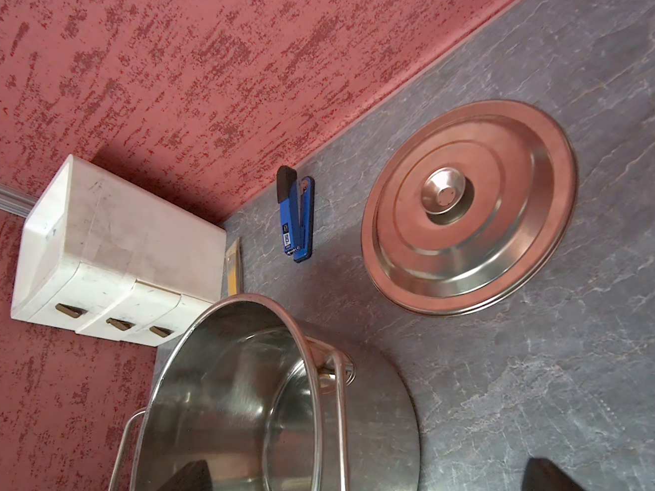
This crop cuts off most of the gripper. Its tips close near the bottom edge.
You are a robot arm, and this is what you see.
what is distance of the lid at <468, 209> to the camera
Round it.
=> about 38 centimeters
Relative to the TCP, is the lid at <468, 209> off to the right?
=> yes
How far forward along the approach axis does the steel stockpot at <279, 402> sit relative to the gripper's fingertips? Round it.
=> about 30 centimeters
From the wrist camera, does the steel stockpot at <279, 402> show up left or right of the gripper?
=> left
